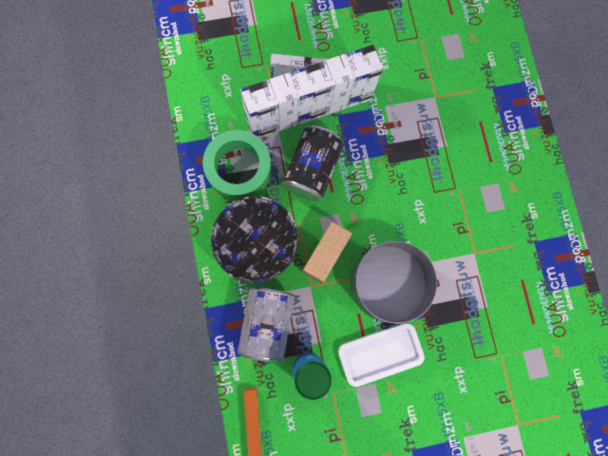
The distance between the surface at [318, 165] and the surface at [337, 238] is 12 cm.
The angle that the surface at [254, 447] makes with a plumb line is 90°.
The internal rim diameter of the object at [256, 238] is 14 cm.
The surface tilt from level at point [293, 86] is 0°.
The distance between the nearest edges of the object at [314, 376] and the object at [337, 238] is 12 cm.
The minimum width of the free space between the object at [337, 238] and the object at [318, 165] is 4 cm.
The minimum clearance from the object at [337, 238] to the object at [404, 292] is 3 cm.
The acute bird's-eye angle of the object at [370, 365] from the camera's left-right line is 18°.
